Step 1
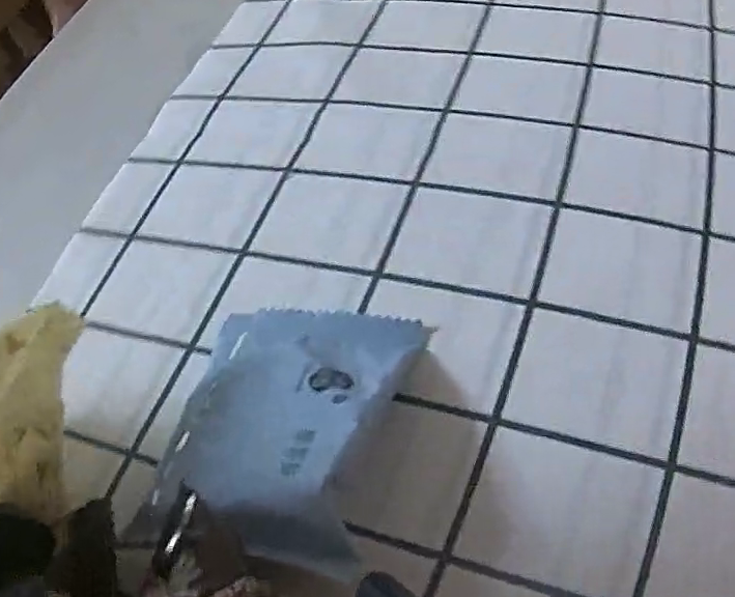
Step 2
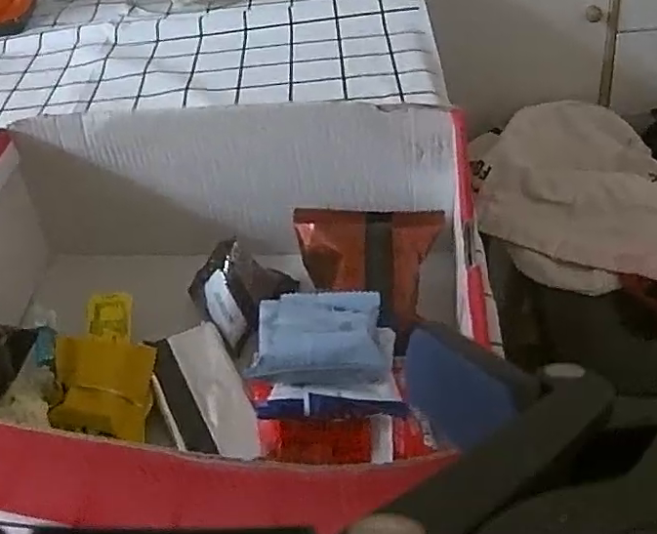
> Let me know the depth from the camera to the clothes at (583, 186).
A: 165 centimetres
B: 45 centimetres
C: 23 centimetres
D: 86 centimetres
D
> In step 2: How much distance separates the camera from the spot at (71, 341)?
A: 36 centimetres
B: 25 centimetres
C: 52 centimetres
A
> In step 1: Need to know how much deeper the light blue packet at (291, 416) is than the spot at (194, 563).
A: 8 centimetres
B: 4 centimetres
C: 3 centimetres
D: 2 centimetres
B
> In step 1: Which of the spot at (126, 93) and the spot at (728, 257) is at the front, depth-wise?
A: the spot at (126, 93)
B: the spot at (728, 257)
B
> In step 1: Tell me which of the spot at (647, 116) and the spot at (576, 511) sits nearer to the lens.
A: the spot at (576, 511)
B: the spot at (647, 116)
A
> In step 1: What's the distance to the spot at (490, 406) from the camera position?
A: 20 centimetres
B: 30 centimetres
A
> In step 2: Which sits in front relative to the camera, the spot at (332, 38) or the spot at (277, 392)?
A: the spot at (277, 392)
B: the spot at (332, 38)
A
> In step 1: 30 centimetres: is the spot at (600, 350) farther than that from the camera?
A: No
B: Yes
A
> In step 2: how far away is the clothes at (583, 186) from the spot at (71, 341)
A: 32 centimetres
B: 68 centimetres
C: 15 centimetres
B
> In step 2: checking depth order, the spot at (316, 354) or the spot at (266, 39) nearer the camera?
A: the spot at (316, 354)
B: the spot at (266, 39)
A
